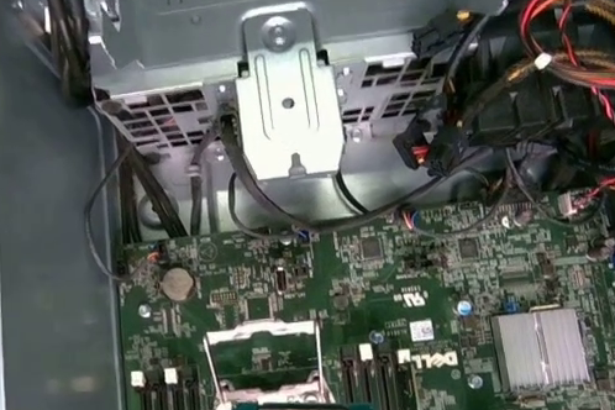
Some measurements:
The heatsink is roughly 51 mm across.
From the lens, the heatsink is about 289 mm away.
